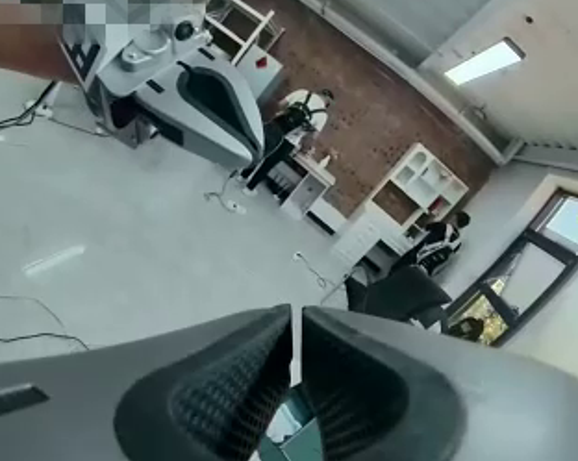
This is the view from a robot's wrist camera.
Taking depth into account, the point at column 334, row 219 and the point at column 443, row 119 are 2.64m apart.
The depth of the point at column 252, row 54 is 3.80m.
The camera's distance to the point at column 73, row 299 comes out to 1.40m.
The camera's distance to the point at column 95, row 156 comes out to 2.35m.
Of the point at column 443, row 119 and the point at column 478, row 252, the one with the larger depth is the point at column 443, row 119.
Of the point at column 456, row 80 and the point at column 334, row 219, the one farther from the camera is the point at column 334, row 219.
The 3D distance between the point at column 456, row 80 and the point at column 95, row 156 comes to 4.15m.
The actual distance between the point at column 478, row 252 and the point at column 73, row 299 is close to 4.48m.
